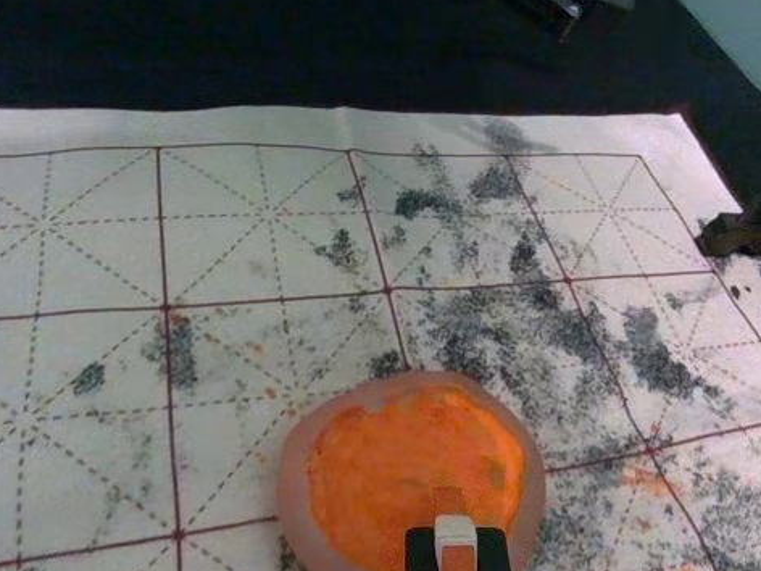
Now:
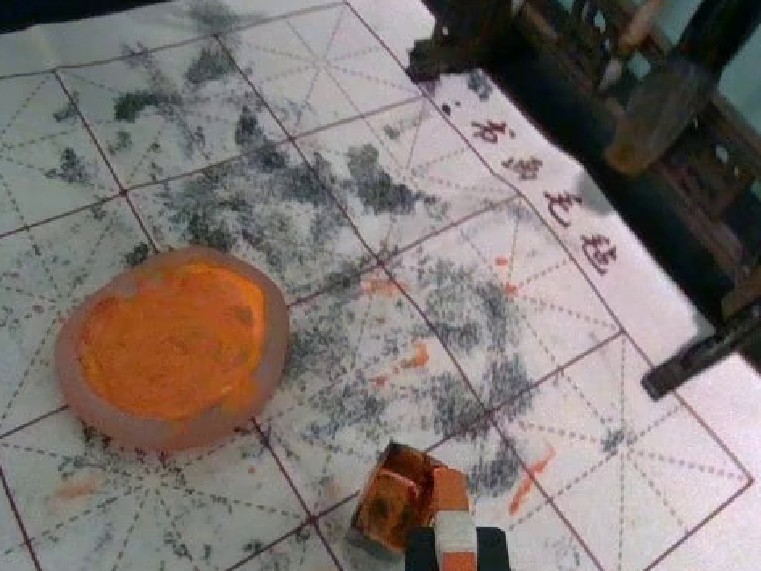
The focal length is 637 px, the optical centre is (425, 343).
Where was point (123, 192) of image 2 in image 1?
[387, 290]
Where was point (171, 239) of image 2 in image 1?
[425, 355]
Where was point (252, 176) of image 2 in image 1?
[521, 309]
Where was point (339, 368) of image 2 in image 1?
out of view
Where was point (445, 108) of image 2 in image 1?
[734, 291]
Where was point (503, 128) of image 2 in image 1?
out of view
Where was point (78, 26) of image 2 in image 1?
[379, 117]
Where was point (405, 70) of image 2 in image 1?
[694, 238]
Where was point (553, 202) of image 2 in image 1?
out of view
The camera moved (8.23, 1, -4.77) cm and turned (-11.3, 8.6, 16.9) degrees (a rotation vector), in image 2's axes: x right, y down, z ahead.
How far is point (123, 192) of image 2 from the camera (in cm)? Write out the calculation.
Same point in image 1: (387, 290)
Lens distortion: small
Without the rotation = (387, 290) rotated by (11.3, -8.6, -16.9) degrees = (254, 188)
Parallax in x = 254 − 123 = 131 px
Pixels from centre = 254 − 425 = -171 px
Depth = (focal length × move right − pixels from centre × move ahead) / parallax = (637 × 8.23 − (-171) × (-4.77)) / 131 = (5242.51 − 815.67) / 131 = 4426.84 / 131 = 33.8 cm
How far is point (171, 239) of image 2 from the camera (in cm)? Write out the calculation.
Same point in image 1: (425, 355)
Lens distortion: small
Without the rotation = (425, 355) rotated by (11.3, -8.6, -16.9) degrees = (314, 243)
Parallax in x = 314 − 171 = 143 px
Pixels from centre = 314 − 425 = -111 px
Depth = (focal length × move right − pixels from centre × move ahead) / parallax = (637 × 8.23 − (-111) × (-4.77)) / 143 = (5242.51 − 529.47) / 143 = 4713.04 / 143 = 33.0 cm
